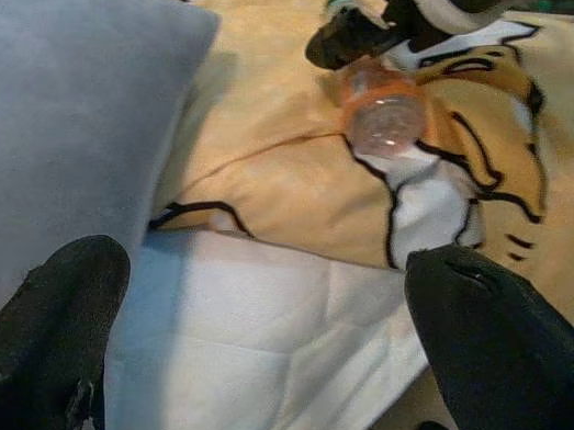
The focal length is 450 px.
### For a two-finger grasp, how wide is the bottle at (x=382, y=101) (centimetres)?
About 5.3 centimetres.

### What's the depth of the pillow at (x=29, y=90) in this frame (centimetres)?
About 21.6 centimetres.

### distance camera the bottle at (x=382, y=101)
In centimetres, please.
About 29.6 centimetres.

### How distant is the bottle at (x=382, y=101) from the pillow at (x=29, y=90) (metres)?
About 0.214 metres.

